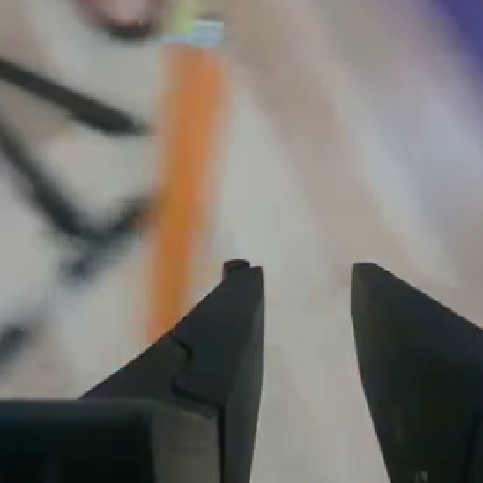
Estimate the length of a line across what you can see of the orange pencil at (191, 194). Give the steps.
True span ≈ 2.5 cm
Opposite edges: (159, 193), (210, 196)
Span in the image = √((210 - 159)² + (196 - 193)²) = 51 px
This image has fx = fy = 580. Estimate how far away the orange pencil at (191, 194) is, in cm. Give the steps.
Depth = focal length · true span / span in the image = 580 · 2.5 / 51 = 28.4 cm
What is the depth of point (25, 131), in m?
0.29
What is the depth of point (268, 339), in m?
0.27
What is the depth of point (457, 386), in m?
0.06
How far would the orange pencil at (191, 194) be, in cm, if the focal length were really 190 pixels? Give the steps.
Depth = focal length · true span / span in the image = 190 · 2.5 / 51 = 9.3 cm
